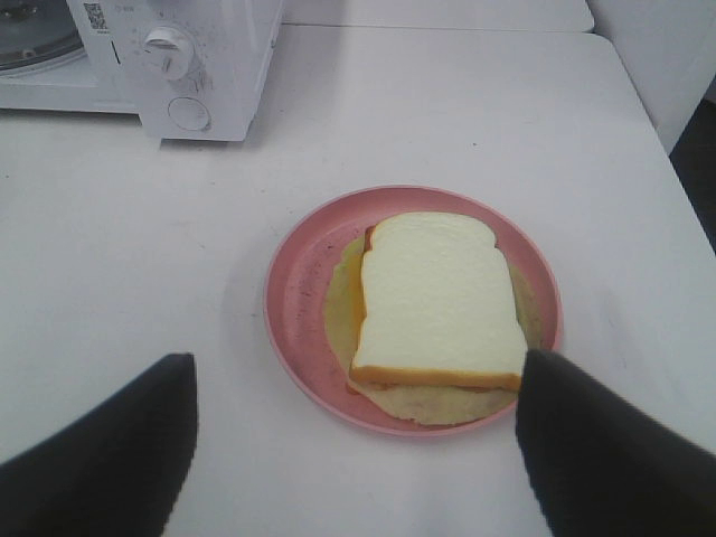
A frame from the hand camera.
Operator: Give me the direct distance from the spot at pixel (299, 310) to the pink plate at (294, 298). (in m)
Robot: 0.011 metres
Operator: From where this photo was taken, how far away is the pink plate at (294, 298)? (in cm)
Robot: 41.8 centimetres
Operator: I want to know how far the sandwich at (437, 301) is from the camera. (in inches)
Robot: 14.3 inches
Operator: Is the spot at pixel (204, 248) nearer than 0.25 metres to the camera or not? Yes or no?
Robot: no
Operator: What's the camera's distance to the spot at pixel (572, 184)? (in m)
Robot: 0.511 metres
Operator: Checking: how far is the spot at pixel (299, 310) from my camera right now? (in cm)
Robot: 41.2 centimetres
